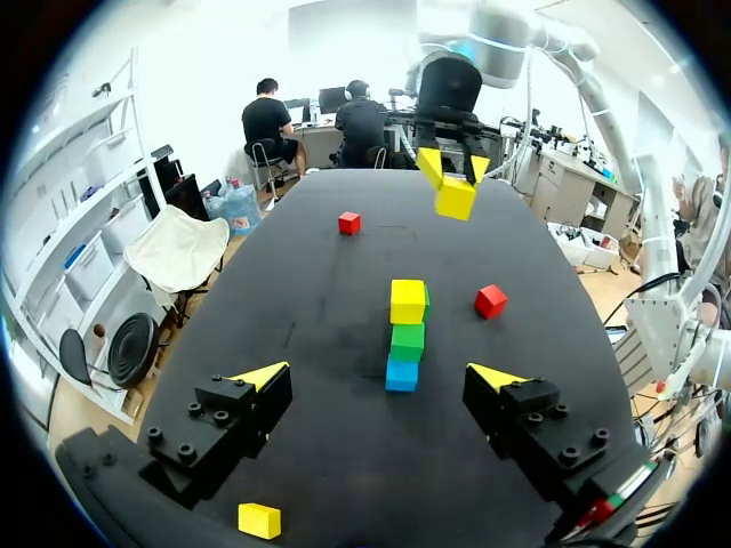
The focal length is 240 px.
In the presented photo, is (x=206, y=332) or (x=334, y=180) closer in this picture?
(x=206, y=332)

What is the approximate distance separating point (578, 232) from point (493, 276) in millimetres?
1952

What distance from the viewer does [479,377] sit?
8.9 cm

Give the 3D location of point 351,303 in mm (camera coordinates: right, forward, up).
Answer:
(-35, 326, -32)

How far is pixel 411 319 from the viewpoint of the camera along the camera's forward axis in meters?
0.222

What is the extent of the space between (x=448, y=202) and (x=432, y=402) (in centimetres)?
19.9

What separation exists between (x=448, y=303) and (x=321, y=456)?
0.250 m

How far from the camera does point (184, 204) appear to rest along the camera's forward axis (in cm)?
120.5

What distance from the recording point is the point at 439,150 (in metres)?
0.203

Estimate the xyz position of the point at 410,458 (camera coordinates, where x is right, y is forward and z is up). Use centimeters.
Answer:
(3.2, 18.0, -17.0)

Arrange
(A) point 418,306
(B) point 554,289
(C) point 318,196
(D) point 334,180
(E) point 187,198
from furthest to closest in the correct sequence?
(E) point 187,198
(D) point 334,180
(C) point 318,196
(B) point 554,289
(A) point 418,306

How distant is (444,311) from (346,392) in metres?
0.165

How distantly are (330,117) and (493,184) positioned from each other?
8.303ft

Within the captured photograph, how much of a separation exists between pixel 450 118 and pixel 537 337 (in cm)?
30.1

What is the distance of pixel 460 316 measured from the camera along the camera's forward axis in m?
0.305

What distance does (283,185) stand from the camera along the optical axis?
2.626 meters

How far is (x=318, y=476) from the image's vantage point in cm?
16.5

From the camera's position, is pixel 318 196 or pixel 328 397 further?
pixel 318 196

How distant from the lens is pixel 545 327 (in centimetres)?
28.2

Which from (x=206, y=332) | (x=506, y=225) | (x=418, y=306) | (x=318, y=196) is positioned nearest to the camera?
(x=418, y=306)

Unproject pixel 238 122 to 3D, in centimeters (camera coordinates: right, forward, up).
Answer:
(-159.0, 198.6, 180.1)

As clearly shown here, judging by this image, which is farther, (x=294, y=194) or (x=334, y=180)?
(x=334, y=180)

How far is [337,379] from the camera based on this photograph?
245 mm
